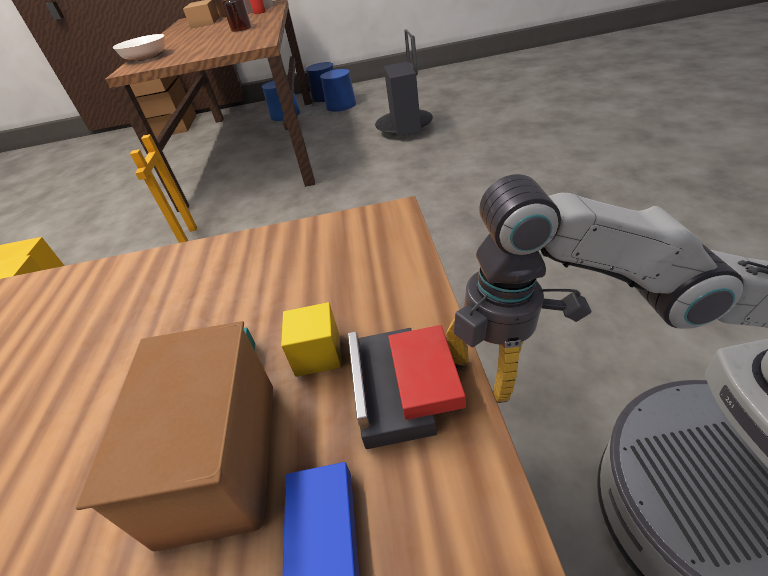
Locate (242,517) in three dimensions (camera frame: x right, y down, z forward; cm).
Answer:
(-14.7, 23.9, 45.6)

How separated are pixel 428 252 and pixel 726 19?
5.477 metres

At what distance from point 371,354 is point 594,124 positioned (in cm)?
307.6

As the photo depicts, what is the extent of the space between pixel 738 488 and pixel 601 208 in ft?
3.118

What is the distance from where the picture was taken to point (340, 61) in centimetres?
446.6

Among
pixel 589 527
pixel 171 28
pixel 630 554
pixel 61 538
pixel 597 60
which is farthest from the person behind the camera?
pixel 597 60

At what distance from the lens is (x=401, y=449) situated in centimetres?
53.2

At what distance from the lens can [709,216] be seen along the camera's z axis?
2.109 m

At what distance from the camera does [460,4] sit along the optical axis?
428.9 cm

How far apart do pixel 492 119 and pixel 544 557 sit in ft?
11.030

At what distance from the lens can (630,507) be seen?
996mm

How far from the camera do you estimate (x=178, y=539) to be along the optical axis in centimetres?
46.9

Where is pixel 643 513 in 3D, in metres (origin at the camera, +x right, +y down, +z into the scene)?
(0.579, 0.504, 0.981)

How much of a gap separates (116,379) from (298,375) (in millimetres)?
300

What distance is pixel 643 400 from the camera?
1.183 m

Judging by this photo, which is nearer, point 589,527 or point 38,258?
point 589,527

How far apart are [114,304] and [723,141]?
10.561 feet

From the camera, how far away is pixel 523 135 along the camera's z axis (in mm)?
3056

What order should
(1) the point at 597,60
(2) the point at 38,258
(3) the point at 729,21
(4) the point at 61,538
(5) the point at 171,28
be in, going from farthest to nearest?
1. (3) the point at 729,21
2. (1) the point at 597,60
3. (5) the point at 171,28
4. (2) the point at 38,258
5. (4) the point at 61,538

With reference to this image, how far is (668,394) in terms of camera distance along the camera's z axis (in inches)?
46.67

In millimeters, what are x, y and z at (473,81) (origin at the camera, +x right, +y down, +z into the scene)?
(825, -1903, 4046)

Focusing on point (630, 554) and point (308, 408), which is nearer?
point (308, 408)

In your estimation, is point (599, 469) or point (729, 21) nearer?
point (599, 469)
